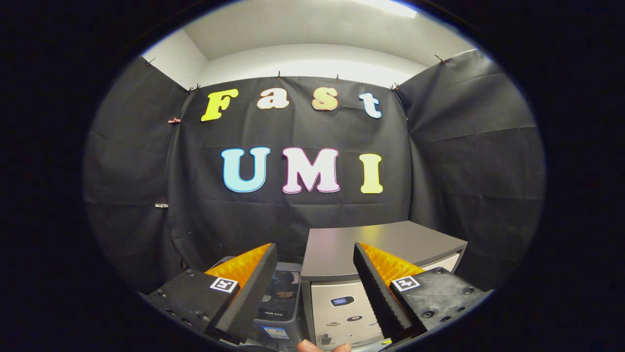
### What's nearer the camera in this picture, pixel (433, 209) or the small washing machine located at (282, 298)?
the small washing machine located at (282, 298)

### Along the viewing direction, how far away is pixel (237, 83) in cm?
98.0 cm

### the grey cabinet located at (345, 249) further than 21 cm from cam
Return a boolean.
true

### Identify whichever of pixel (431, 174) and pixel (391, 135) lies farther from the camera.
pixel (391, 135)

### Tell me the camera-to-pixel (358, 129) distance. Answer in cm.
106.6 cm

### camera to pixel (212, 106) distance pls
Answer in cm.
93.1 cm

